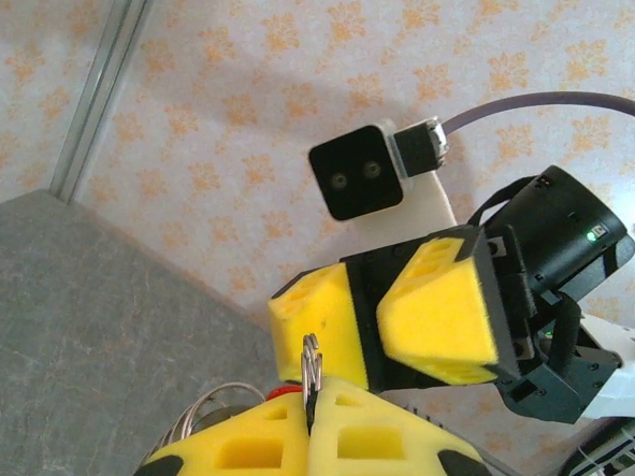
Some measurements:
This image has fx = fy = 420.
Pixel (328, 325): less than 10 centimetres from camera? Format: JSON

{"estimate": false}

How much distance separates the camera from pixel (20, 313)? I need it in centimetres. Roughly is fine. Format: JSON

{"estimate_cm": 49}

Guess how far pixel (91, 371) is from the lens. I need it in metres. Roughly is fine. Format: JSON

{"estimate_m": 0.48}

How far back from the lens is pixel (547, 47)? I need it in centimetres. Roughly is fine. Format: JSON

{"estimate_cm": 56}

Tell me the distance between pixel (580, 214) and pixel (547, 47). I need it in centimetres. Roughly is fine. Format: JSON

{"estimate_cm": 43}

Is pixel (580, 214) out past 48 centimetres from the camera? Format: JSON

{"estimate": false}

